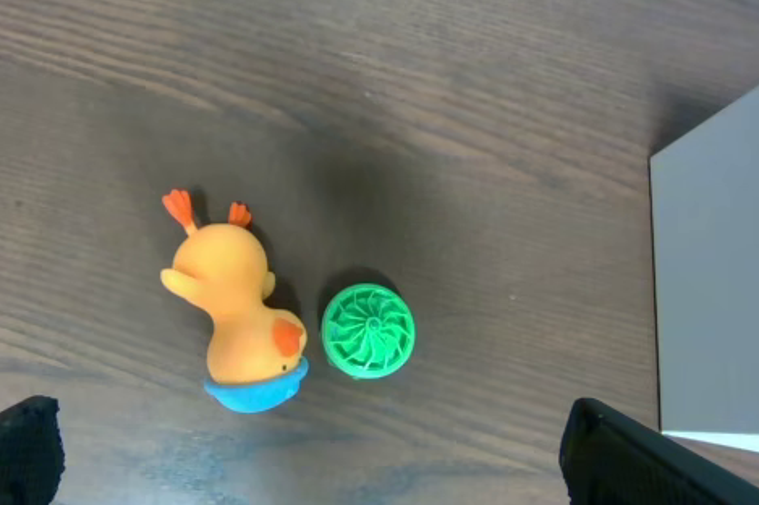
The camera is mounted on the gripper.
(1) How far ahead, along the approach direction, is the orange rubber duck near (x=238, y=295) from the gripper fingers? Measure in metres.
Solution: approx. 0.159 m
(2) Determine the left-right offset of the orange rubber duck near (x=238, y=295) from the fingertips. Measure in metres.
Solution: left 0.034 m
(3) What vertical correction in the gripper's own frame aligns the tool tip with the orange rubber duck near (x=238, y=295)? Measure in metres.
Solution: down 0.072 m
